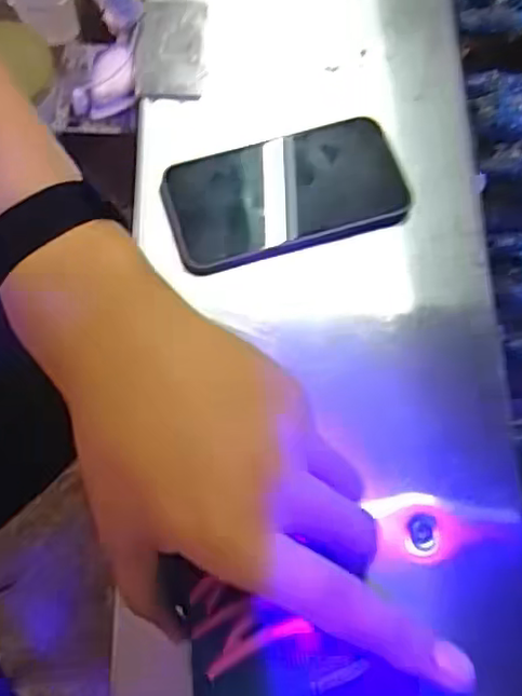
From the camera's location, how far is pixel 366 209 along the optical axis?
458 millimetres

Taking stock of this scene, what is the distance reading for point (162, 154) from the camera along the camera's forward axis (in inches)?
19.01

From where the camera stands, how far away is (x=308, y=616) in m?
0.25

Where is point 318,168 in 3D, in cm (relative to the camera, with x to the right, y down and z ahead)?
(3.8, -12.8, 46.2)

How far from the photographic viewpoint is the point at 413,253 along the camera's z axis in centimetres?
48.9

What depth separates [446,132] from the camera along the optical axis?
490mm

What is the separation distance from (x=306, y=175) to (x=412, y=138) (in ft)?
0.30

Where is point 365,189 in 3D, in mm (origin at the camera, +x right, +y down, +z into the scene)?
(70, -113, 461)

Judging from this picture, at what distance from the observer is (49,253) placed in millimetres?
264

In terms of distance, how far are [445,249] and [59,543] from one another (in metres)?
0.83

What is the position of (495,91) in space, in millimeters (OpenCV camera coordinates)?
(192, -217, 553)

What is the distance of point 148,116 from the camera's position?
18.86 inches

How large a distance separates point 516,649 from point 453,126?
346mm

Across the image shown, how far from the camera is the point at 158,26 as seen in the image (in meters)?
0.48

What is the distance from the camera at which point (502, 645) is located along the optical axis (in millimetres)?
480
